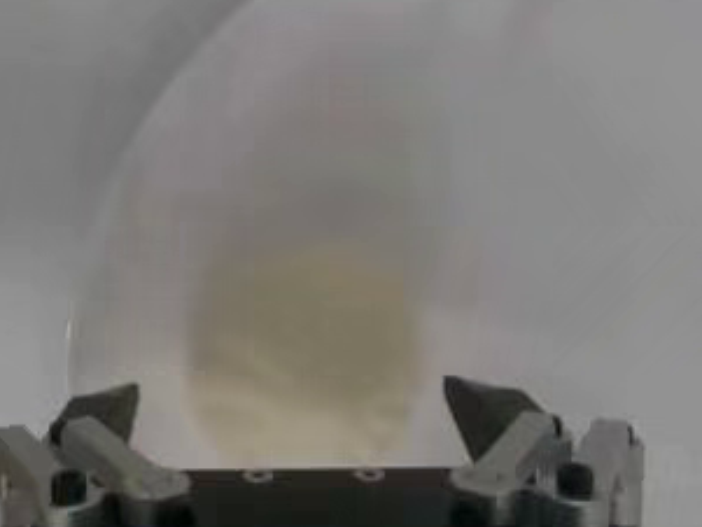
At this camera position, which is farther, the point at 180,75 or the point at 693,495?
the point at 693,495

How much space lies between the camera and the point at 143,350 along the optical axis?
0.247 meters

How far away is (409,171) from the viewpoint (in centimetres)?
26.3

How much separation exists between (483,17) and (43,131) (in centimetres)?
15.0

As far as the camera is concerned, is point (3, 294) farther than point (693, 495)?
No

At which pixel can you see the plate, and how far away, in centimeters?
(628, 129), 28.1 centimeters

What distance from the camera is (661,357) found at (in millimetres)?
301

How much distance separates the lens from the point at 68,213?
240mm

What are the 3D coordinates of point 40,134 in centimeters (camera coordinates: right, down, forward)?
(-10.0, -4.1, 23.5)

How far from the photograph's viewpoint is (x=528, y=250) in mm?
280

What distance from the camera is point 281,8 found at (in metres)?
0.240

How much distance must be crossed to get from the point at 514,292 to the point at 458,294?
21 mm

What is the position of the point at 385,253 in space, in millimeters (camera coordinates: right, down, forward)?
(11, -4, 266)

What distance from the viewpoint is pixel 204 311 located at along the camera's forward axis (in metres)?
0.251

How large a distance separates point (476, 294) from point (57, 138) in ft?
0.500

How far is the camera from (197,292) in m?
0.250

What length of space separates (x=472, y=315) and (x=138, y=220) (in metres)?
0.120
